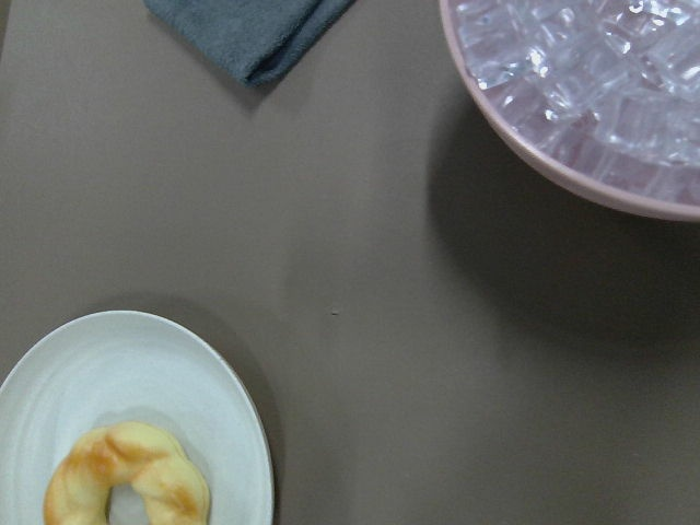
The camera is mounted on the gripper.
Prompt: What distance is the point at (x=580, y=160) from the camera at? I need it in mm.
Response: About 203 millimetres.

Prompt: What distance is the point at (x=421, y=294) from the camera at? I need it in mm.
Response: About 285 millimetres.

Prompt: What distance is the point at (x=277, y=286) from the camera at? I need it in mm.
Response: About 308 millimetres.

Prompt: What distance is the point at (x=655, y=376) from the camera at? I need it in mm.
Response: About 248 millimetres.

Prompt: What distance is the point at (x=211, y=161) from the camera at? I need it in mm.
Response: About 333 millimetres.

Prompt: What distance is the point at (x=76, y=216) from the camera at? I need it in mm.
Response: About 356 millimetres.

